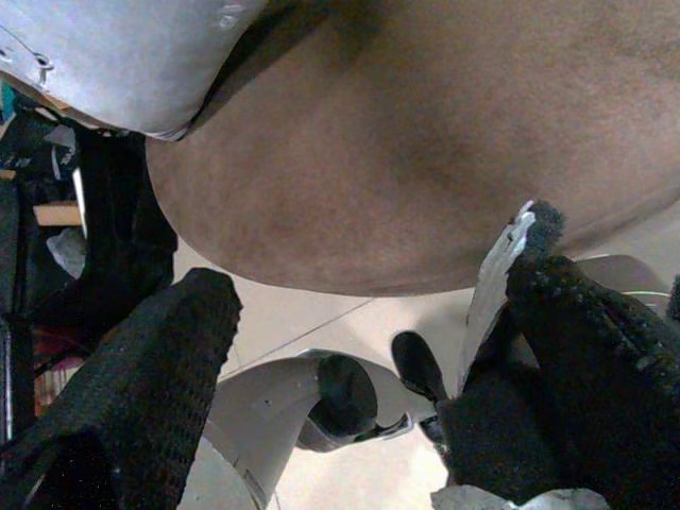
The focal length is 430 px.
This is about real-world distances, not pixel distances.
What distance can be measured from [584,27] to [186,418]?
338mm

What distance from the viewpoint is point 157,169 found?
564 mm

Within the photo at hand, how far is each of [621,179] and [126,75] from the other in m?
0.41

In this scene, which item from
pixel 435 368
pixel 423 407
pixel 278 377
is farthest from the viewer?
pixel 435 368

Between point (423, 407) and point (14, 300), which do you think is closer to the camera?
point (423, 407)

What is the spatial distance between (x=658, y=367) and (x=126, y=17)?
0.39 meters

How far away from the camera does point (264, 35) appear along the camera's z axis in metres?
0.44

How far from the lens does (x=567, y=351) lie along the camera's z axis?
0.08m

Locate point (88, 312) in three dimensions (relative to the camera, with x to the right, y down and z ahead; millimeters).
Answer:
(-604, 153, 1030)

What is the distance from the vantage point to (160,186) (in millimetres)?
561

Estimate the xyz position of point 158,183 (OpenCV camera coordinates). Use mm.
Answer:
(-237, -87, 563)

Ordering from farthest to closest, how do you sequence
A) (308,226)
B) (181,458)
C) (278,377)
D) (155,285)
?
(155,285) → (308,226) → (278,377) → (181,458)

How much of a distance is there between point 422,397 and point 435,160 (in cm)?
38.6

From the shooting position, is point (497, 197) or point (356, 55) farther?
point (356, 55)

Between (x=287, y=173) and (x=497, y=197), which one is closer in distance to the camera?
(x=497, y=197)

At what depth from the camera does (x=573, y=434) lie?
8.1 centimetres

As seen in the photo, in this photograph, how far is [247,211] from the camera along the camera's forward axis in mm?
444

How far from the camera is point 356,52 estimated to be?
0.37m

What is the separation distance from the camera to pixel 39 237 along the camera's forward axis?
1.21 meters

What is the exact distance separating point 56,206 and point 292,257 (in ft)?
3.54

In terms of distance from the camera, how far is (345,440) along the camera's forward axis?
0.40 m

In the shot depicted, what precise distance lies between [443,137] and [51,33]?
31.3 centimetres

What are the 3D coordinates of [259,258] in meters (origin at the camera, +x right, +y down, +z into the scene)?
(-0.083, 0.010, 0.450)
